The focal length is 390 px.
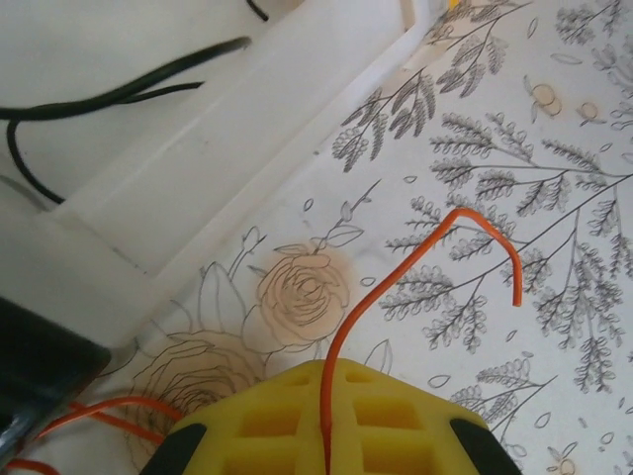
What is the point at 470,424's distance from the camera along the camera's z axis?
62mm

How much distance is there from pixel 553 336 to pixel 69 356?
0.446ft

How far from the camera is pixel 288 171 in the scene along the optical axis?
0.090 m

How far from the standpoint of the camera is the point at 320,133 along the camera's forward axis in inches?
3.62

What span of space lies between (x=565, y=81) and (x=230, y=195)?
145 millimetres

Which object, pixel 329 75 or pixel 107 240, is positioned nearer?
pixel 107 240

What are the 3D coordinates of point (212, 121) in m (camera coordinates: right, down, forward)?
(-0.021, -0.022, 0.073)

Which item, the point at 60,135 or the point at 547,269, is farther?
the point at 547,269

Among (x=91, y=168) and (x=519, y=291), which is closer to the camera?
(x=91, y=168)

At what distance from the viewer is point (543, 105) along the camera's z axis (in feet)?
0.479

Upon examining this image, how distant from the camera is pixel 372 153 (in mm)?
128

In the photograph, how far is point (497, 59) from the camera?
5.75 inches

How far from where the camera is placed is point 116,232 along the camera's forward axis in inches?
2.64

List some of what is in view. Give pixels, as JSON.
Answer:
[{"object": "thin orange wire", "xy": [385, 283]}]

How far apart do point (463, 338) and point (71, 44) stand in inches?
5.87

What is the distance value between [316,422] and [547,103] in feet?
0.479

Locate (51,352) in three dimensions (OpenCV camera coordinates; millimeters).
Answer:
(-46, 20, 66)

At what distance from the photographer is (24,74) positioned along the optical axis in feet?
0.357
